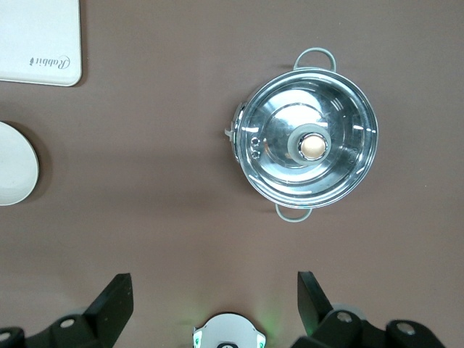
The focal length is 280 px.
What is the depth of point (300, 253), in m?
0.67
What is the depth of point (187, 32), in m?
0.57
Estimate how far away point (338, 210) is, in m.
0.64
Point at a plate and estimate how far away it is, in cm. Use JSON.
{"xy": [18, 159], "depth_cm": 64.5}
